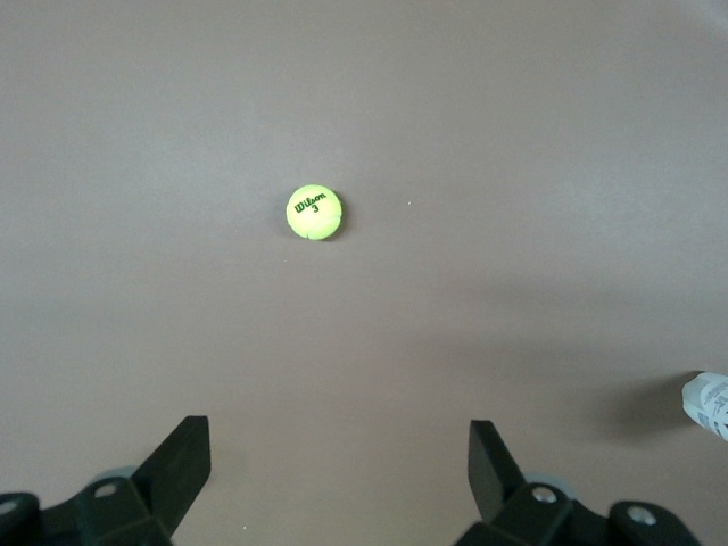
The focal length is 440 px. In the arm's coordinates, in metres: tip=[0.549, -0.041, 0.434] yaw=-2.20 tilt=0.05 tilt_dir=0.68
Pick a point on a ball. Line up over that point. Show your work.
Ball: pixel (314, 205)
Going straight down, the gripper lands at: (375, 298)
Error right in the image ~ -0.069 m
Error up in the image ~ 0.123 m
Image right, in the arm's axes = (cos(yaw), sin(yaw)) = (cos(-2.20), sin(-2.20)) = (-0.589, -0.808)
Image up, in the arm's axes = (-sin(yaw), cos(yaw)) = (0.808, -0.589)
Move = error right * image right + error up * image up = -0.069 * (-0.589, -0.808) + 0.123 * (0.808, -0.589) = (0.140, -0.017) m
Target = tip + move = (0.549, -0.041) + (0.140, -0.017) = (0.689, -0.058) m
Length of the move = sqrt(0.140**2 + (-0.017)**2) = 0.141 m
Lined up before the move (within 0.02 m)? 0.141 >= 0.02, so no
